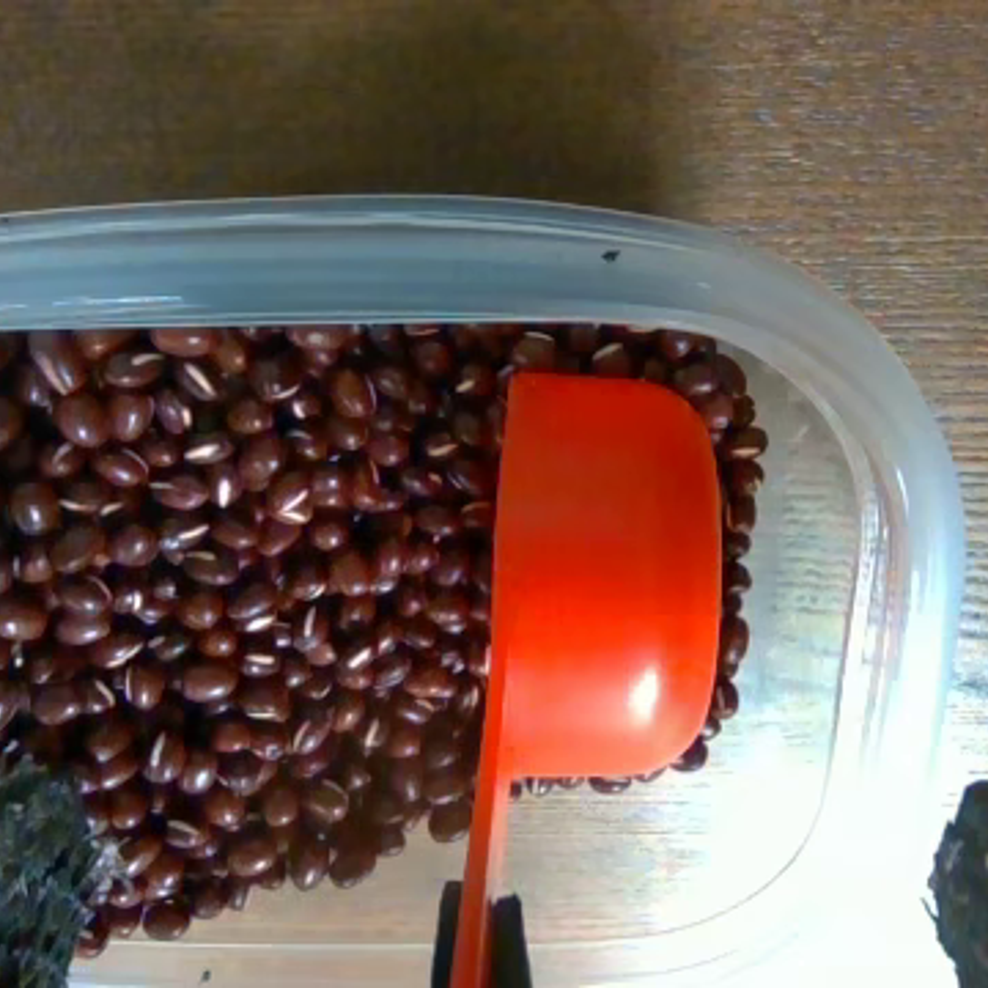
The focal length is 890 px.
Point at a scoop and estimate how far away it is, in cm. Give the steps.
Position in the image: (605, 525)
Endpoints: (490, 678), (709, 700)
Apparent span = √((709 - 490)² + (700 - 678)²) = 220 px
True span ≈ 2.8 cm
Depth = focal length × true span / apparent span = 890 × 2.8 / 220 = 11.3 cm
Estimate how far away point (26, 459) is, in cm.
11.2
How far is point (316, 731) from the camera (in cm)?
13.4
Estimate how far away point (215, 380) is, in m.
0.117
